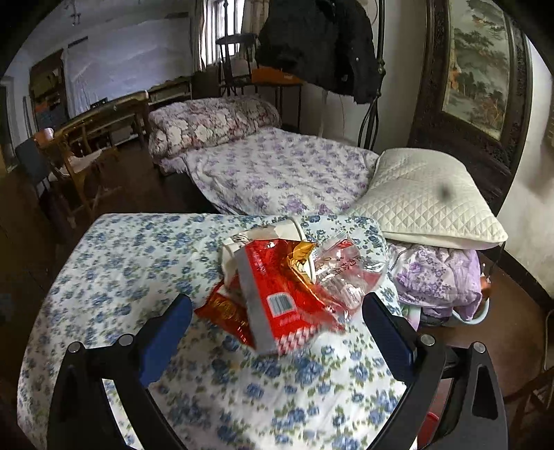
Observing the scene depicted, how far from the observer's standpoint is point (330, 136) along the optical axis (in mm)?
1332

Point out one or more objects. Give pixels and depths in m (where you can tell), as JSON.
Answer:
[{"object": "clear wrapper", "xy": [346, 270]}, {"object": "small red packet", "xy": [225, 310], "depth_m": 0.175}, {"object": "red box", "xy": [274, 294], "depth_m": 0.122}]

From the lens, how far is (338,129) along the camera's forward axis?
1297 mm

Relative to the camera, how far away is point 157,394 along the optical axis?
0.125 m

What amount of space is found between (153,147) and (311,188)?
3.219ft

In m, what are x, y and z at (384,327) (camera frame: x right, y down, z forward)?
(0.048, 0.042, 0.082)

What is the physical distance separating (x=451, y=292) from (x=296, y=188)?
50.3cm

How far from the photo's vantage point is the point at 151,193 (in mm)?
1345

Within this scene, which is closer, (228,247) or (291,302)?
(291,302)

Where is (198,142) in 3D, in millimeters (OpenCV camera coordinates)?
(-428, -502, 1007)

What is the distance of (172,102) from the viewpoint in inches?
98.76

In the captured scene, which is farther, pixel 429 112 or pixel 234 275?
pixel 429 112

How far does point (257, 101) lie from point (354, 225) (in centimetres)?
131.0

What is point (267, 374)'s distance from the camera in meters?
0.150

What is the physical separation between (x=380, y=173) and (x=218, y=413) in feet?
2.576

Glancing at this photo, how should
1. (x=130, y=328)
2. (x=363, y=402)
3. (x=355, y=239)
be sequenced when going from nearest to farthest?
(x=363, y=402), (x=130, y=328), (x=355, y=239)

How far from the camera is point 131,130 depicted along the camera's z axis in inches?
92.44

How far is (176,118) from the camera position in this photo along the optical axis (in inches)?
37.12
